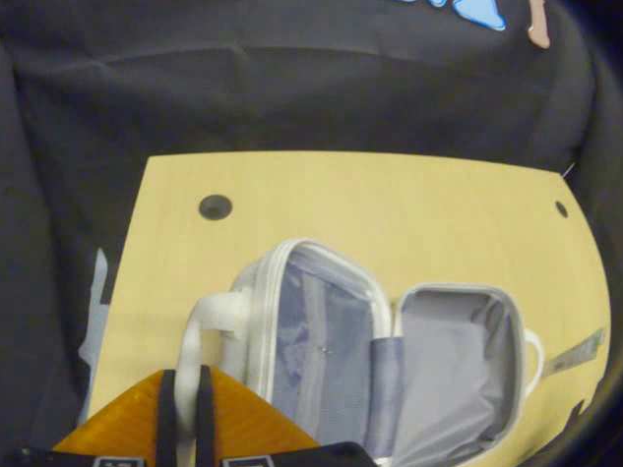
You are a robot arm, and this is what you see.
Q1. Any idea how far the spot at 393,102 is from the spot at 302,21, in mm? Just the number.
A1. 332

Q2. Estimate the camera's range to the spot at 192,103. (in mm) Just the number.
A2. 717

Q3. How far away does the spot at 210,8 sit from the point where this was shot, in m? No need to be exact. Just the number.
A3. 0.52

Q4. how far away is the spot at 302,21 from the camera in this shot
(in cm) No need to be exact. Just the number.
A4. 58

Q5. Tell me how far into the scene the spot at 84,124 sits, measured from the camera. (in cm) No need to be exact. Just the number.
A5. 69

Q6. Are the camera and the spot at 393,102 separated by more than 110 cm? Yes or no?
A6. No

